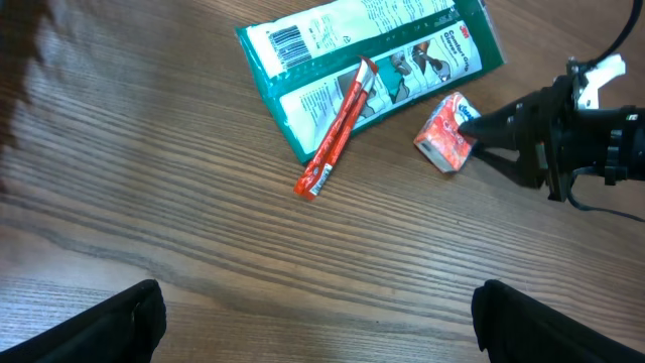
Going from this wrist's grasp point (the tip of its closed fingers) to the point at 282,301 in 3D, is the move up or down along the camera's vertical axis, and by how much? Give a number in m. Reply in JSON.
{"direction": "down", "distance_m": 0.082}

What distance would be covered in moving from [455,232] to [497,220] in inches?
2.41

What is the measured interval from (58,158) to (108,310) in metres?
0.267

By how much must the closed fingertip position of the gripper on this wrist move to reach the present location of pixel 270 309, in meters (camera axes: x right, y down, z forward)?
(-0.049, 0.087, 0.216)

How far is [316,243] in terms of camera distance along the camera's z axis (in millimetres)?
327

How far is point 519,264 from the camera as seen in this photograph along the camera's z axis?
0.393 meters

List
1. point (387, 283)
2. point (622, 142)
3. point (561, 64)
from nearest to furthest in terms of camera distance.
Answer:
1. point (622, 142)
2. point (387, 283)
3. point (561, 64)

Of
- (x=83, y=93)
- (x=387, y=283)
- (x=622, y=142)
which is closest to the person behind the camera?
(x=622, y=142)

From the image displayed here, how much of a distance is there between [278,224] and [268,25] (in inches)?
7.48

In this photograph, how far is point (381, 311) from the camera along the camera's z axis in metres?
0.342

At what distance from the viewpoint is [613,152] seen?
24.7cm

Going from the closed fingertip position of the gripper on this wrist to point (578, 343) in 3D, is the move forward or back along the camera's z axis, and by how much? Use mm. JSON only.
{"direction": "back", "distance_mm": 34}

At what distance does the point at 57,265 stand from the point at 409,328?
1.098 ft

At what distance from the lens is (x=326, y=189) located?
33.2 centimetres

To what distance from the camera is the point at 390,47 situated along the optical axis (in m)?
0.344

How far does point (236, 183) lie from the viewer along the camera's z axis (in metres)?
0.309

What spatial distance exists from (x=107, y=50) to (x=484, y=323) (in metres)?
0.342

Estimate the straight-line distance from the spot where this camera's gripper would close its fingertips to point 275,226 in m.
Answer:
0.226

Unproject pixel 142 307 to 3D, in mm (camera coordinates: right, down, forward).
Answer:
(-47, 33, 85)

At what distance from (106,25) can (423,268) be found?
1.273ft

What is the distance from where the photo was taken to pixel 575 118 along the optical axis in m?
0.269

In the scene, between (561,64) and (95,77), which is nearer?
(95,77)

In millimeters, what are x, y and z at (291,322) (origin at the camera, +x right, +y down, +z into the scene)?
(-31, 136, 316)

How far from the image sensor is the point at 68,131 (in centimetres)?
27.4

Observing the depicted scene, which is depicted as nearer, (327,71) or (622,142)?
(622,142)

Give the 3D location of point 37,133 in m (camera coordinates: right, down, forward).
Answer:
(-0.237, -0.040, 0.268)
